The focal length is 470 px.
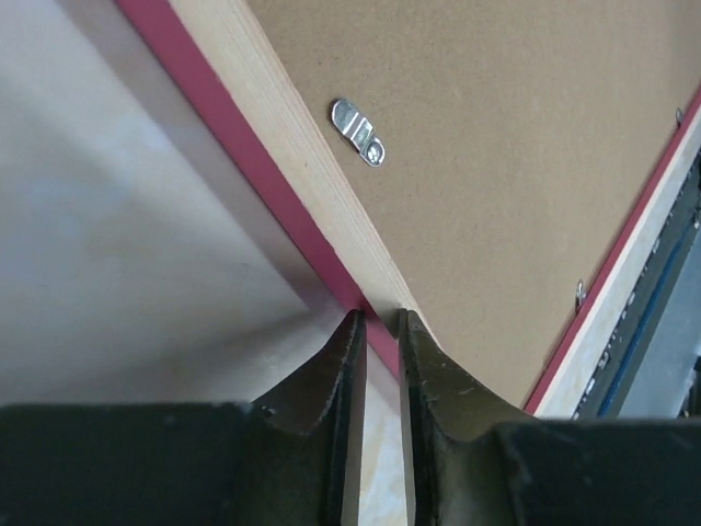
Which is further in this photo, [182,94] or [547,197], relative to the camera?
[547,197]

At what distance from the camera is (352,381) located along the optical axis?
98 millimetres

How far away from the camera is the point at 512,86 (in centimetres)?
19.2

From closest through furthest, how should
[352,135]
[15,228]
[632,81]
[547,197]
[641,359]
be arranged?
1. [15,228]
2. [352,135]
3. [547,197]
4. [632,81]
5. [641,359]

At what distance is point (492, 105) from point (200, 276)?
0.132 metres

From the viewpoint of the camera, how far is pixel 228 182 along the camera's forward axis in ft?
0.392

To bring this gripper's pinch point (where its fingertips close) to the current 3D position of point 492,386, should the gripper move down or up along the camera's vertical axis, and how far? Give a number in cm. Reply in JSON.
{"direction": "down", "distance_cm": 4.4}

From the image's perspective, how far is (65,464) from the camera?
3.2 cm

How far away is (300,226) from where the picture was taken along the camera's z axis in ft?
0.416

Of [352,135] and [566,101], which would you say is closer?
[352,135]

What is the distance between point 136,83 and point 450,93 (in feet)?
0.351

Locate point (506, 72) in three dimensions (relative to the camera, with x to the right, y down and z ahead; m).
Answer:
(0.063, -0.077, 0.187)

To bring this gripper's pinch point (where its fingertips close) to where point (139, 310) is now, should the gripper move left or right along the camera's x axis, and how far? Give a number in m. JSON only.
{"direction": "left", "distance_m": 0.059}

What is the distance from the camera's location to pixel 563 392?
13.68 inches

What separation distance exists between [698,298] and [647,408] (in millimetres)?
206

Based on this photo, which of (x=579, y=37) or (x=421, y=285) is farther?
(x=579, y=37)

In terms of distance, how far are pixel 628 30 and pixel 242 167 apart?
25.7cm

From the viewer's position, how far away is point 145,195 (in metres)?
0.107

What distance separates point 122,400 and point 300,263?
0.189ft

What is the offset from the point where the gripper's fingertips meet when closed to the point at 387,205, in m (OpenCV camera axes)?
(0.002, -0.038, 0.008)

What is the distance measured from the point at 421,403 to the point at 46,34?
0.094 metres

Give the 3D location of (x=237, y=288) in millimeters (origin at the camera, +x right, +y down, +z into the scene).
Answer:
(-30, 7, 130)

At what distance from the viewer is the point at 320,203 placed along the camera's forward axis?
0.391 ft

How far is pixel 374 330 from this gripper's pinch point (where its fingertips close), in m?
0.006

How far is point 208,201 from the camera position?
0.117 m

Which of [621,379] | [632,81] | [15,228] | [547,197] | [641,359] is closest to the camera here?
[15,228]

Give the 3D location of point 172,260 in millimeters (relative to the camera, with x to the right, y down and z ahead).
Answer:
(-42, -1, 115)
